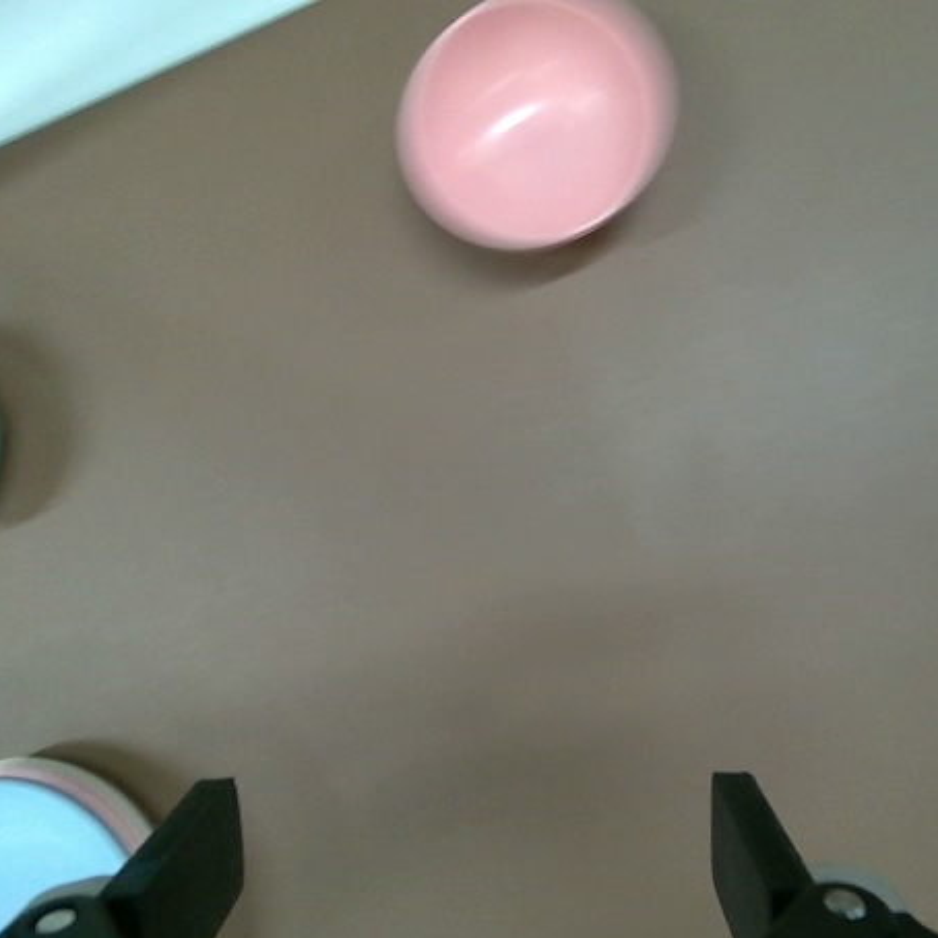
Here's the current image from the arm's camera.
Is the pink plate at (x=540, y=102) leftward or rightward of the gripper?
For the pink plate at (x=540, y=102), it's right.

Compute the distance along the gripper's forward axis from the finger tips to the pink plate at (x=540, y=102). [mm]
I'd say 318 mm.

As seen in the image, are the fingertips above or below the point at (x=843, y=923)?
In the image, the fingertips are above the point at (x=843, y=923).

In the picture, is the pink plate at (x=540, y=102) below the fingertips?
No.

